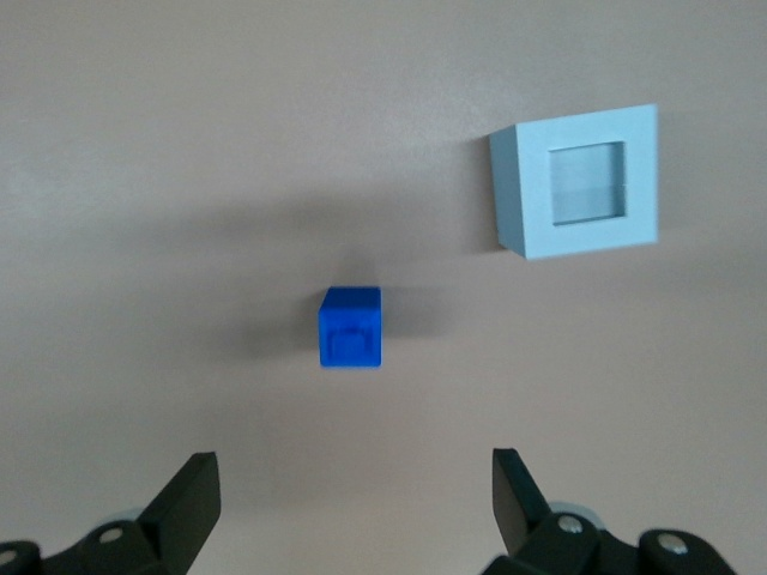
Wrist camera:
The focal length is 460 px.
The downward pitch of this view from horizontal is 78 degrees.
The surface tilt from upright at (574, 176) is 87 degrees.
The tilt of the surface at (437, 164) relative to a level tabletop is 0 degrees.
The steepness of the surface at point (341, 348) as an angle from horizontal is 6 degrees.
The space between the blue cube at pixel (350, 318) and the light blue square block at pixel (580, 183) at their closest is 9.8 cm.
